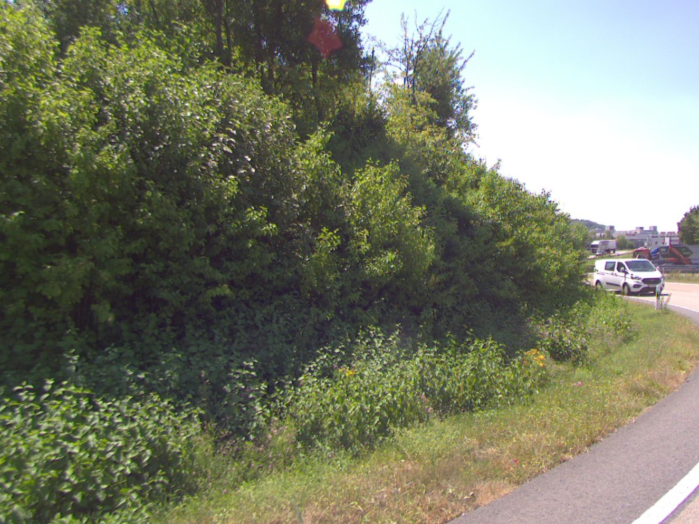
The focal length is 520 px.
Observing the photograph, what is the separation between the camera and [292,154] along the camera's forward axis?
9058mm

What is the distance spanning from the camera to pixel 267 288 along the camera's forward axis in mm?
7339

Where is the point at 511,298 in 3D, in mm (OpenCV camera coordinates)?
(3758, 807, 11879)

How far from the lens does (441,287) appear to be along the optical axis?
1009 centimetres

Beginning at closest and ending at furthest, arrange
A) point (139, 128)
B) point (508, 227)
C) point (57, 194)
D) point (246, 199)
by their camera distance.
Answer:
point (57, 194) → point (139, 128) → point (246, 199) → point (508, 227)

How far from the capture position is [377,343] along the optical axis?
712 centimetres

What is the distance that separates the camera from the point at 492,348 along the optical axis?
8.59 m

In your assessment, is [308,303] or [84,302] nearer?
[84,302]

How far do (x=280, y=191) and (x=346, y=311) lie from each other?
1.97 m

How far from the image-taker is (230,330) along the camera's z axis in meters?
6.68

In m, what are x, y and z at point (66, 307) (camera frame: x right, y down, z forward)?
(-3.24, 0.51, 6.29)

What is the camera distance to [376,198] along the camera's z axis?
8.86 meters

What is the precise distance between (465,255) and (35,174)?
766 cm

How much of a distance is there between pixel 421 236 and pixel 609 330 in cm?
614

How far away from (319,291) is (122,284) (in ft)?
9.26

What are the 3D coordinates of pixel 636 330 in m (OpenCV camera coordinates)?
(7.26, 1.66, 12.72)

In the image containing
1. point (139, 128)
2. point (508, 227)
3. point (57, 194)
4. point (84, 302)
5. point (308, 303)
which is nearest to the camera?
point (57, 194)

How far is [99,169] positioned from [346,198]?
412 centimetres

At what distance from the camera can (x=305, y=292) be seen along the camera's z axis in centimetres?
829

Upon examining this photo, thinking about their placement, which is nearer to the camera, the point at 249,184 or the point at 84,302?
the point at 84,302

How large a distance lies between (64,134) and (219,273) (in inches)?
84.1

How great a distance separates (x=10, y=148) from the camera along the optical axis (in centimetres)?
532

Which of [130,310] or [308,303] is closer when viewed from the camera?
[130,310]
